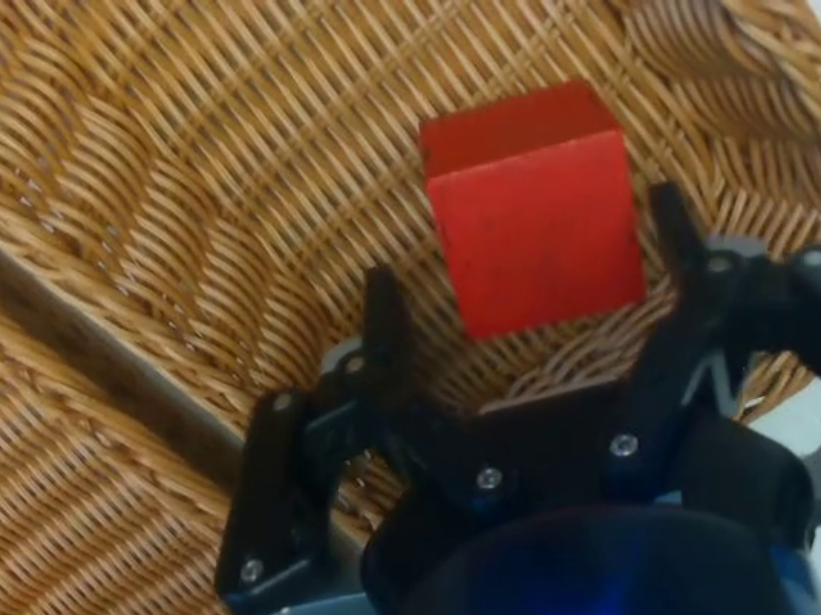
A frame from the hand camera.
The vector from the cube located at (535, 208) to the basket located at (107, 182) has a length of 4.8 inches.
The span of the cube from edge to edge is 2.0 inches.
